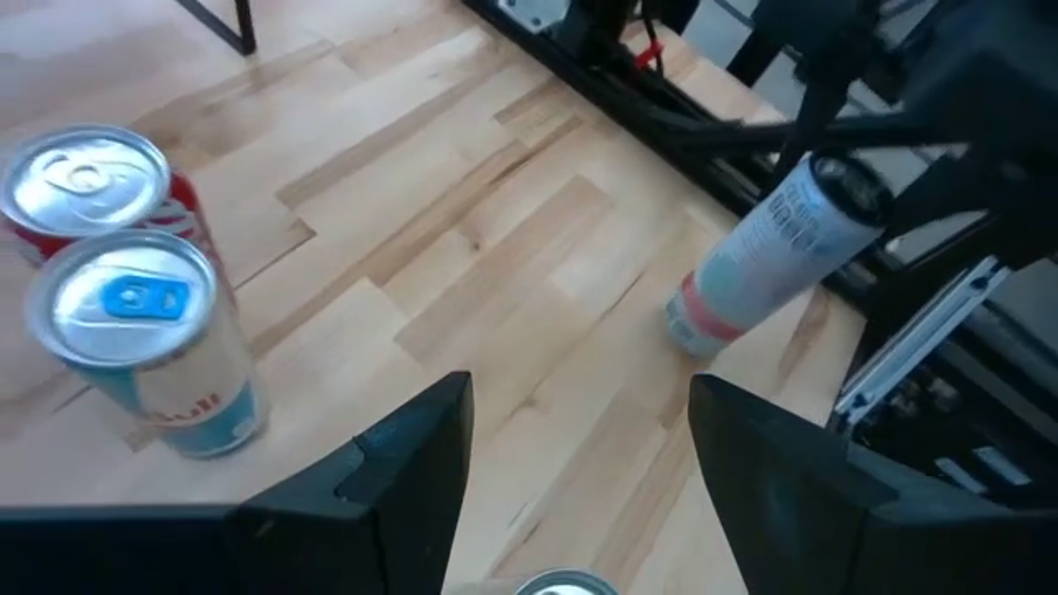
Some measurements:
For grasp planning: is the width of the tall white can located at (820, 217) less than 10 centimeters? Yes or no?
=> Yes
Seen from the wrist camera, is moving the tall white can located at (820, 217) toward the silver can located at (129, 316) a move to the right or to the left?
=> left
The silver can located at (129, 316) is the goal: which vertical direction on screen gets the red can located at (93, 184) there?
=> down
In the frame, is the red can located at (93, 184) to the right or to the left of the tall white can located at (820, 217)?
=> left
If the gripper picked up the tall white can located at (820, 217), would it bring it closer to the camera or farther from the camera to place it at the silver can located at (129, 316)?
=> closer
